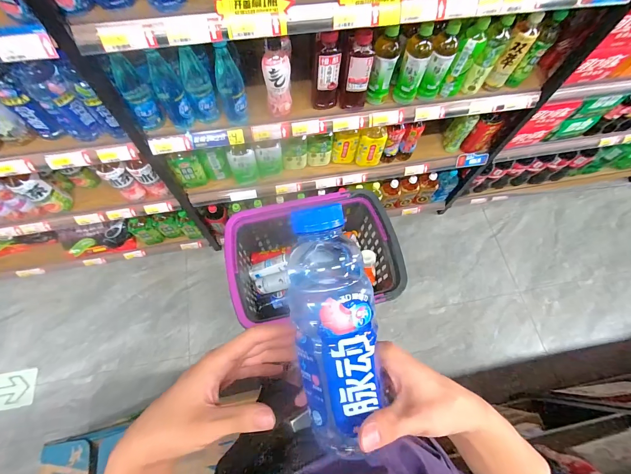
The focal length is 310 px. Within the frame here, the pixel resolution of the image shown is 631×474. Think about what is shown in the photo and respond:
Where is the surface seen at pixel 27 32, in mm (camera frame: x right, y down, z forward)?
(-491, -349, 526)

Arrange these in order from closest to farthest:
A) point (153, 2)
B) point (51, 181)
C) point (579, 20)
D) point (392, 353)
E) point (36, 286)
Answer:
point (392, 353) < point (153, 2) < point (579, 20) < point (51, 181) < point (36, 286)

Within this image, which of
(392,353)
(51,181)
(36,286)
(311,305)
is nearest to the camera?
(311,305)

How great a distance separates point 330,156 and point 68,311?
1397mm

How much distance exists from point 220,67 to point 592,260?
82.38 inches

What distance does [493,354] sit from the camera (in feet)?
4.83

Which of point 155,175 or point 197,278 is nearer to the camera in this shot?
point 155,175

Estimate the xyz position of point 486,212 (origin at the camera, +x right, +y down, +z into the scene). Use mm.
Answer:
(958, -138, 1724)

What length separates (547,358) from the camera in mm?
1448

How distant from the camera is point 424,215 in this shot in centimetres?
174.0

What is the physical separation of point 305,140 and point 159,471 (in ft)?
3.10

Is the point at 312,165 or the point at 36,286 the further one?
the point at 36,286

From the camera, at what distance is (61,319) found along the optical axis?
142.0 cm

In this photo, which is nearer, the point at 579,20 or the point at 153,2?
the point at 153,2

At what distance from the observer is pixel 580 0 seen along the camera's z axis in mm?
676

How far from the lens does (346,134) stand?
3.417ft

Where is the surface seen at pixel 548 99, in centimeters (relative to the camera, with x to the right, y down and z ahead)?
(74.8, -44.1, 98.6)

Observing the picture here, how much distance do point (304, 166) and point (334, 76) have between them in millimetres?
404

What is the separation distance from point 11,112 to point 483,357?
1.90m

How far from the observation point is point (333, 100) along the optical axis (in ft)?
2.79

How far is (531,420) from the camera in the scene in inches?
38.22

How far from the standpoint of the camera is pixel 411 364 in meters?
0.28

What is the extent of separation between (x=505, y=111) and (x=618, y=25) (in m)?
0.30
